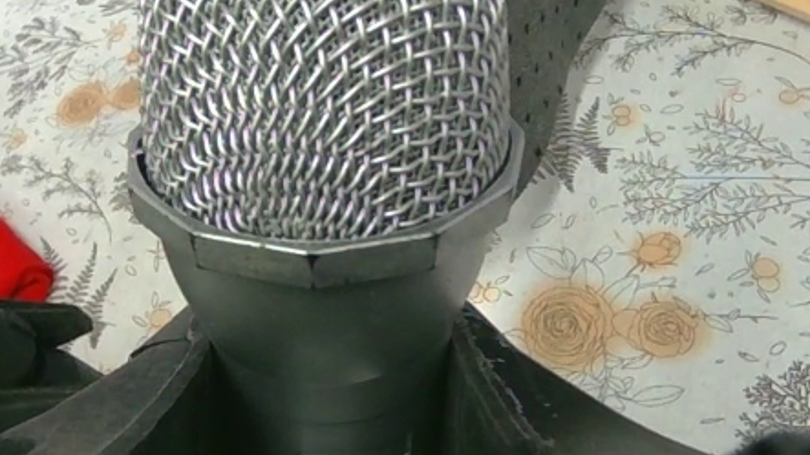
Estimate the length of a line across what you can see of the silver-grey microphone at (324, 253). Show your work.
True size ≈ 3.8 cm
Edges: (164, 242), (479, 265)
Apparent size = √((479 − 164)² + (265 − 242)²) = 316 px
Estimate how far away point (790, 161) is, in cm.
36.6
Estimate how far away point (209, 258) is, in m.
0.09
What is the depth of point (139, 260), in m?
0.46
